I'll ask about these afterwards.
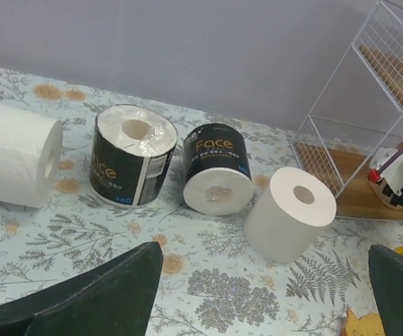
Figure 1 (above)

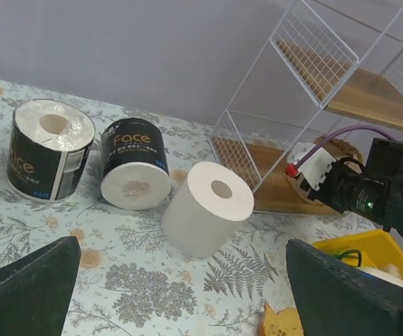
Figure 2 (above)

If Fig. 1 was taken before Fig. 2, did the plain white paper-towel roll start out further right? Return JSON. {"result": "yes"}
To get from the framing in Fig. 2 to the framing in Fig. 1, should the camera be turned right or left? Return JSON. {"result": "left"}
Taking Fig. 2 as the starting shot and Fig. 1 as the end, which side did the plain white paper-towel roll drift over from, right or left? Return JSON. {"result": "left"}
